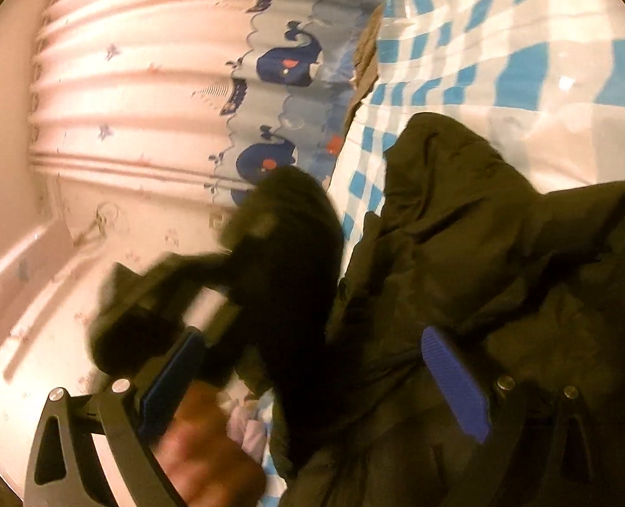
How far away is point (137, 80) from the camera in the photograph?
79.9 cm

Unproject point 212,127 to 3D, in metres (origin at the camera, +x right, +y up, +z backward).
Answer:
(-0.397, 0.498, -0.924)

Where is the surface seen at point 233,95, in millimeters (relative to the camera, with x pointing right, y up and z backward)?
(-297, 592, -844)

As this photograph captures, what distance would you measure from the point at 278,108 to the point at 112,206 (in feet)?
4.051

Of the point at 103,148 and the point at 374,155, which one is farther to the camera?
the point at 103,148

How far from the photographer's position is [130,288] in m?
0.108

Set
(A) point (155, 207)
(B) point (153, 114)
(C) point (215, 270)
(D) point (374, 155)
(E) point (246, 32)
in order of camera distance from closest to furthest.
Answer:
(C) point (215, 270) → (D) point (374, 155) → (E) point (246, 32) → (B) point (153, 114) → (A) point (155, 207)

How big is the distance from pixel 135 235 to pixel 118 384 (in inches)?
67.71

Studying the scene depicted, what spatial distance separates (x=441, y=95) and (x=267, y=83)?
2.462ft

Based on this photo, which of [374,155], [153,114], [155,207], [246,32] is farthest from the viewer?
[155,207]

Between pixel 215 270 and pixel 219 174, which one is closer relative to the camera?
pixel 215 270

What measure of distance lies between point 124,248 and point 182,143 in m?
0.878

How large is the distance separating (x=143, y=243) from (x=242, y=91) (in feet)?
3.756

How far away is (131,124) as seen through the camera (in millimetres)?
929

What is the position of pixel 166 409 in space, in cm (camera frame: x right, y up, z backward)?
(-4.9, -5.1, -6.8)

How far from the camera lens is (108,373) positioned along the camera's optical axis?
10.3 cm

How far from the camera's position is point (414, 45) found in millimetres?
356

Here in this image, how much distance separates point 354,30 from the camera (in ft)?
2.189

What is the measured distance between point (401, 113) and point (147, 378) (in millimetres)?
477

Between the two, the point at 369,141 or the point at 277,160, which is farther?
the point at 277,160

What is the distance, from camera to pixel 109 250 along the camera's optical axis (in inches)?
52.64

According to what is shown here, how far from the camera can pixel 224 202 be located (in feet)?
3.368

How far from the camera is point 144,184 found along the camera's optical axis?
1.020 meters
